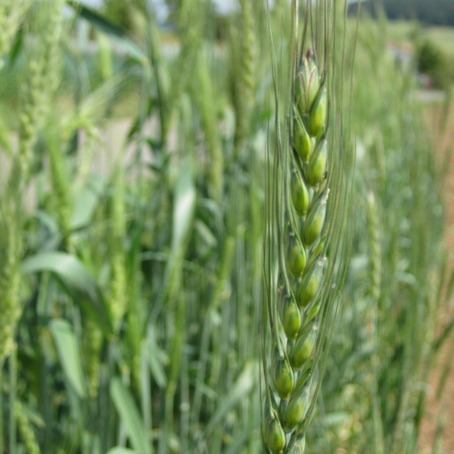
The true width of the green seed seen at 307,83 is 0.5 centimetres.
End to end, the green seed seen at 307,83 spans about 1.3 centimetres.
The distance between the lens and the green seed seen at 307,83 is 14.8 centimetres.
